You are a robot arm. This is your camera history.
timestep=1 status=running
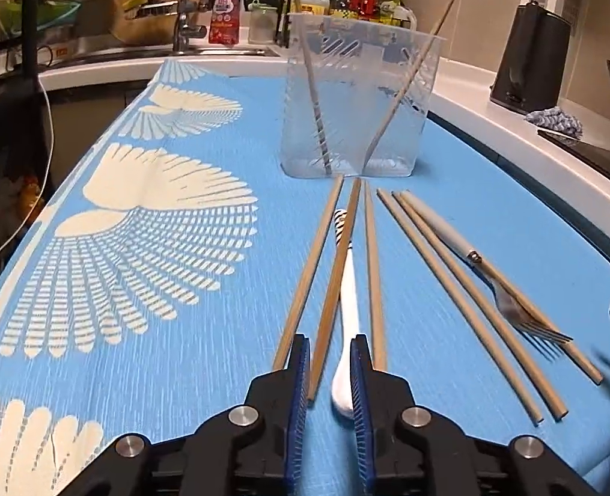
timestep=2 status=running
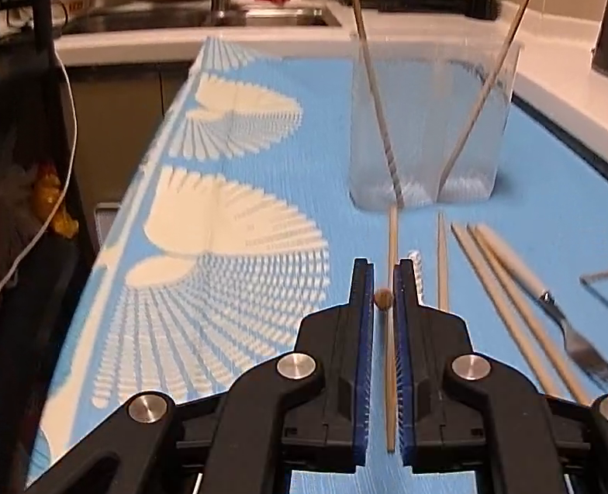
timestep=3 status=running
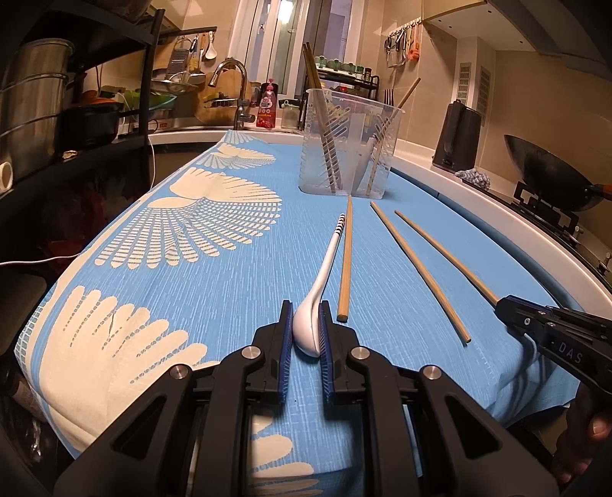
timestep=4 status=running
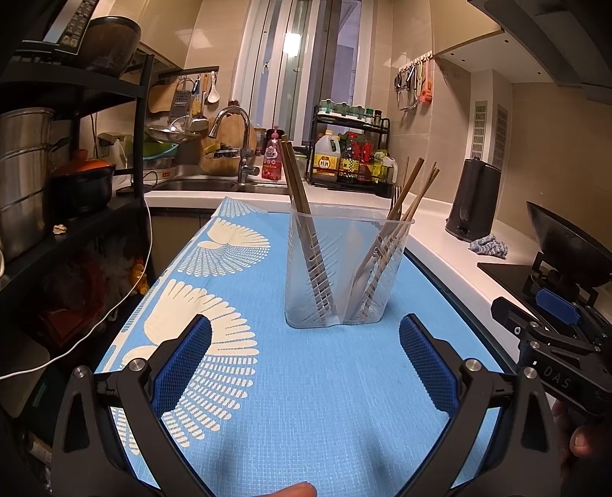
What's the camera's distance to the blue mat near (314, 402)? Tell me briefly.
0.197 m, roughly.
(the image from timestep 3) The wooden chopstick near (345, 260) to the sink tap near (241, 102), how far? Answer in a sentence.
I'd say 1.160 m.
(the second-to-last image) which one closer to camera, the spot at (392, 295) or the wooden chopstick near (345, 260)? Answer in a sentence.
The spot at (392, 295) is closer to the camera.
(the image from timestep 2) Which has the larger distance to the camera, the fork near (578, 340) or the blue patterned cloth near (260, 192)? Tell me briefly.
Probably the blue patterned cloth.
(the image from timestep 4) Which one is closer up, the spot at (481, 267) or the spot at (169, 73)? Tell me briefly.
The spot at (481, 267).
